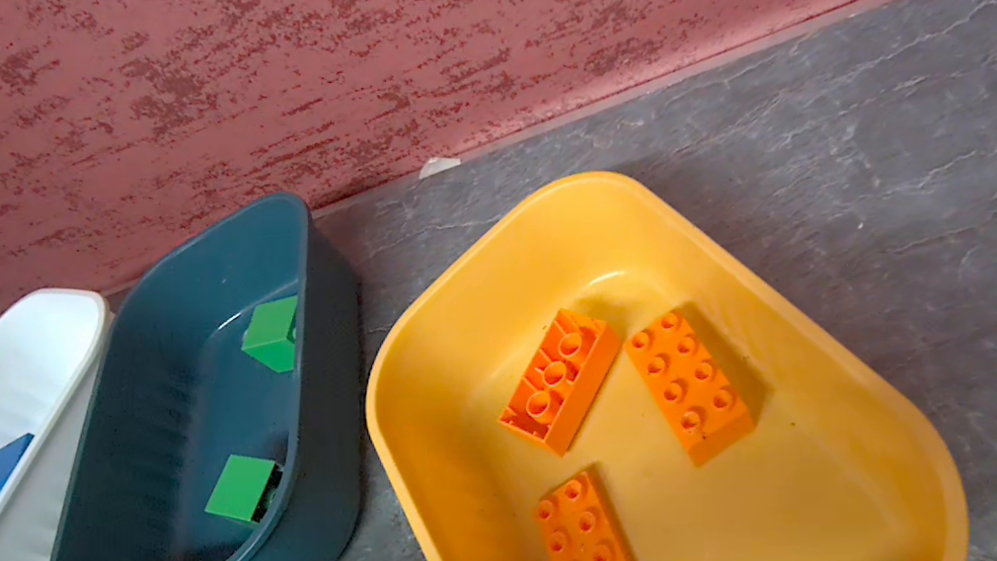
**Question:** How long is the orange plastic brick at pixel (573, 361) in actual size? Roughly is fine.
**Answer:** 6 cm

**Question:** Which is closer: the orange plastic brick at pixel (573, 361), the shallow yellow plastic tub?
**Answer:** The shallow yellow plastic tub

